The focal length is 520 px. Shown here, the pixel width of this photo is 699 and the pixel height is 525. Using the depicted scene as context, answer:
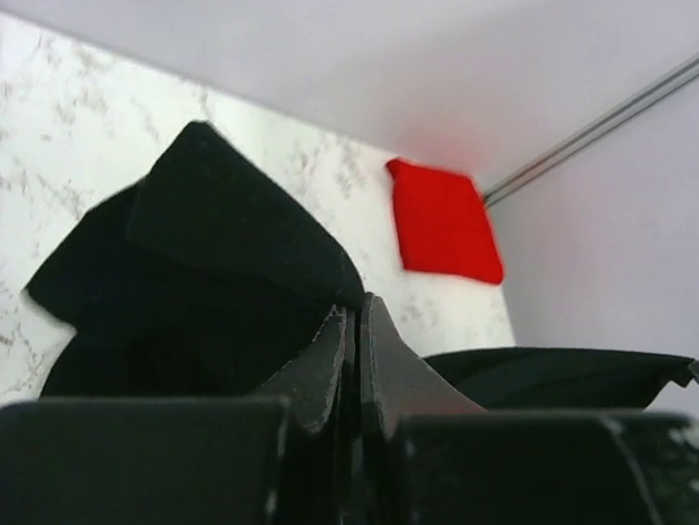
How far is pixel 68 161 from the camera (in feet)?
2.04

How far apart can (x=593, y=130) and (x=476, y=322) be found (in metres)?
0.44

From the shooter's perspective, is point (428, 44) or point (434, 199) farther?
point (434, 199)

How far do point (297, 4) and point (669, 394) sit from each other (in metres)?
0.81

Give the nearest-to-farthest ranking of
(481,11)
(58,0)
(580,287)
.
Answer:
(58,0) → (481,11) → (580,287)

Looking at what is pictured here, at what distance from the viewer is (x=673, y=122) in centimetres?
87.4

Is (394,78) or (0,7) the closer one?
(0,7)

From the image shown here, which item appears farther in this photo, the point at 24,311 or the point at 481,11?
the point at 481,11

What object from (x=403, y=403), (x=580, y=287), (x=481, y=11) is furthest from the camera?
(x=580, y=287)

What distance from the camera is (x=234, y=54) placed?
2.467ft

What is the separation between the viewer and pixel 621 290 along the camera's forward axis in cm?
90.1

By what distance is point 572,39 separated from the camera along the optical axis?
78.4cm

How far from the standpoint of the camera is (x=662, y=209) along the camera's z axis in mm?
866

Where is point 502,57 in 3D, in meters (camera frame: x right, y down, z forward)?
(0.246, -0.328, 0.808)

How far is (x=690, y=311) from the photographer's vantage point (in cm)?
80.6

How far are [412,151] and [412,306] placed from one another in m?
0.33

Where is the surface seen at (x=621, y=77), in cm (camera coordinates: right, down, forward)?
(47.6, -32.4, 87.4)

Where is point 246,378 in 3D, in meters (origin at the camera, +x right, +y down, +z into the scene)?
(-0.033, 0.037, 0.167)

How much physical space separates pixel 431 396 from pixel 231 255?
10.1 centimetres

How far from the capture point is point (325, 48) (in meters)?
0.76

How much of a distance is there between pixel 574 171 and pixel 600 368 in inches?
25.78

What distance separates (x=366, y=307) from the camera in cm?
13.1

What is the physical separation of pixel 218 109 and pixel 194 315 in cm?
69.1
